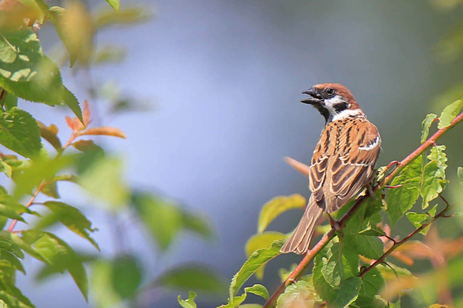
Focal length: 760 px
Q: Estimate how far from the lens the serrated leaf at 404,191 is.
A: ~53.1 centimetres
